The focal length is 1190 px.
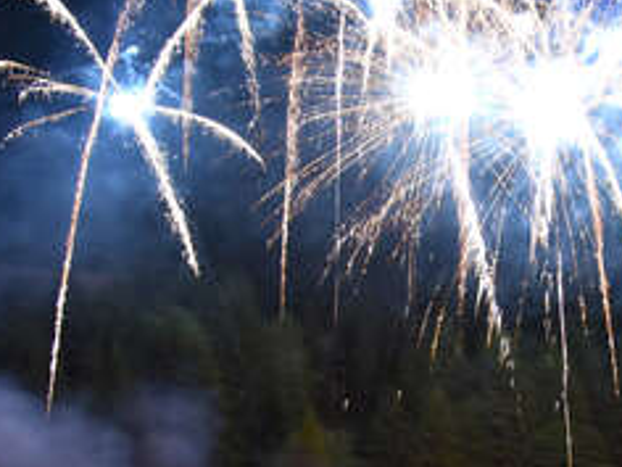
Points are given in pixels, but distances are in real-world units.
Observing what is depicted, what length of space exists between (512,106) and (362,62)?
11.9 ft

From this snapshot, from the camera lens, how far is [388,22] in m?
25.8

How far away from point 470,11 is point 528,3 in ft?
4.61

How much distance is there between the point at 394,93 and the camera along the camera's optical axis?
97.6ft

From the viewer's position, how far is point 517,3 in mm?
26067

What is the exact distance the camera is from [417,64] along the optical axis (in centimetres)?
2804

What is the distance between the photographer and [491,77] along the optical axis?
27127 millimetres

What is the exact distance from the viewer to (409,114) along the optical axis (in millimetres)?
33740

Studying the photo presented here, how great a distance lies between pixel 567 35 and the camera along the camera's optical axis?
25779mm

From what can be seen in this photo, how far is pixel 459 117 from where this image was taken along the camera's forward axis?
27271 millimetres

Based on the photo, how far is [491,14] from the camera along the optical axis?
25.7 m

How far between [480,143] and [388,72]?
2885 millimetres

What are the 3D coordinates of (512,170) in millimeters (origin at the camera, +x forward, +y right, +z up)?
(29941, 5104, 1618)

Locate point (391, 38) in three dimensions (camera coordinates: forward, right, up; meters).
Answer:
(27.37, 1.86, 4.41)

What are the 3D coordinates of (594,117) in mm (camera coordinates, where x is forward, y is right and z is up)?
(32482, 7816, 3230)
